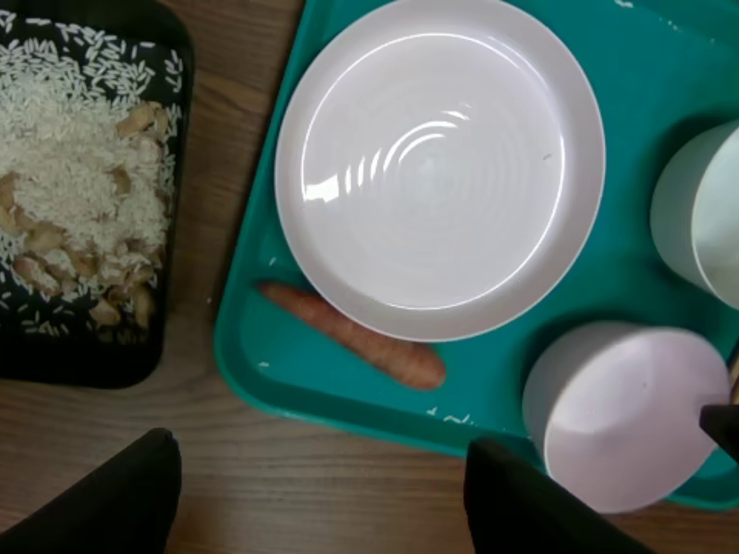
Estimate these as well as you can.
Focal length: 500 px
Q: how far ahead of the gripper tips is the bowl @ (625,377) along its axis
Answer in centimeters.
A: 18.1cm
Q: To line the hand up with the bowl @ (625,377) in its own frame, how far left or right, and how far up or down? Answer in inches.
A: Right 7.4in / down 4.7in
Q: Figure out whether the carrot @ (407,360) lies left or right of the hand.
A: Right
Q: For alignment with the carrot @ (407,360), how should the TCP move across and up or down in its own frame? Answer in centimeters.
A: Right 4.8cm / down 9.8cm
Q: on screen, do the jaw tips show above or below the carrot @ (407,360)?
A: Below
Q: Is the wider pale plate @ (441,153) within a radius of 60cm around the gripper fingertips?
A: Yes
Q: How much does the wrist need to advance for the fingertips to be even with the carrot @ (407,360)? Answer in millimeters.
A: 168mm
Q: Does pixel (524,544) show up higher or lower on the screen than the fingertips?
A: Lower
